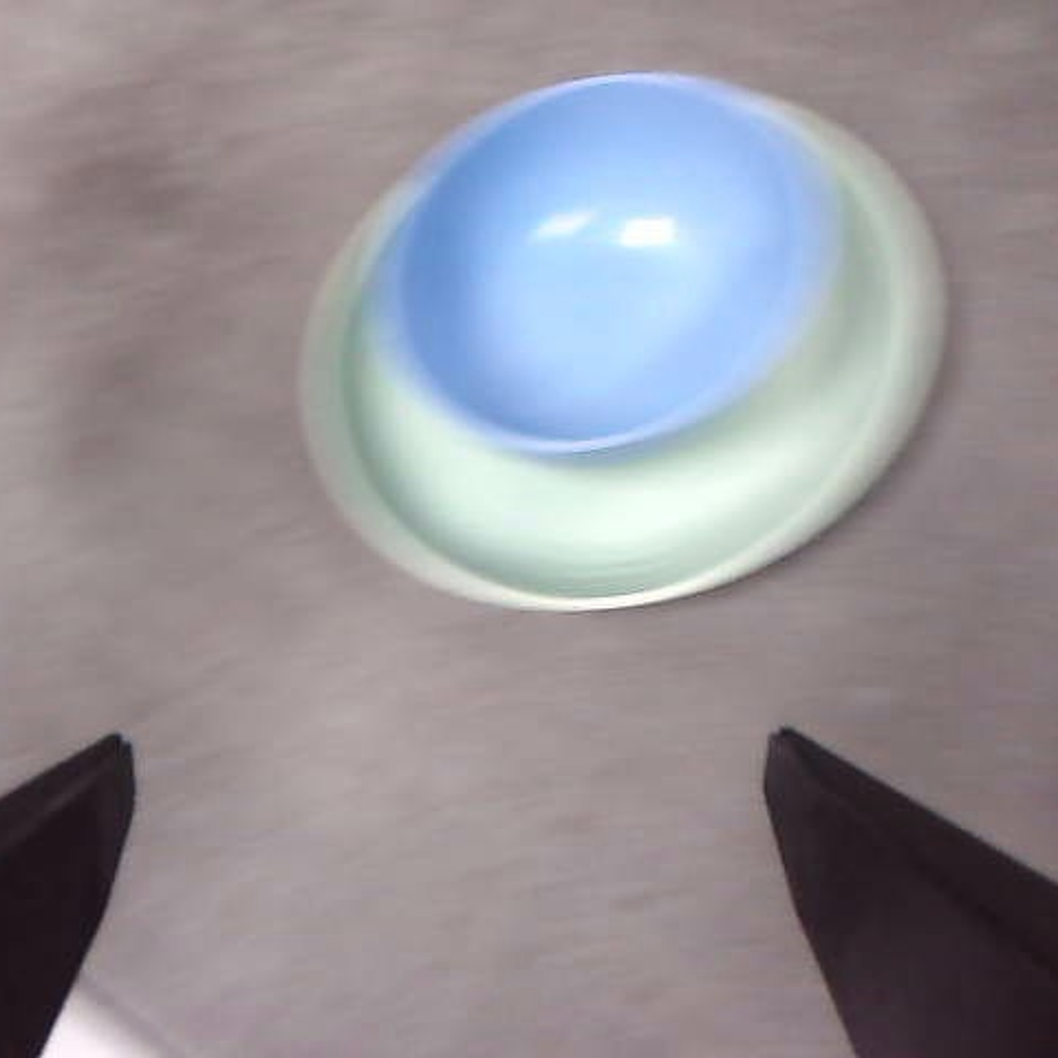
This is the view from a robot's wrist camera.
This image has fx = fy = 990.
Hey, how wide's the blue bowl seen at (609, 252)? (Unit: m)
0.136

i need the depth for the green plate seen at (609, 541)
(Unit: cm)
32.9

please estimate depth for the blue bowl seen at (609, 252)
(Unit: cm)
37.2

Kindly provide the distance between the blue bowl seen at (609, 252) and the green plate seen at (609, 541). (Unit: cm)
11.6

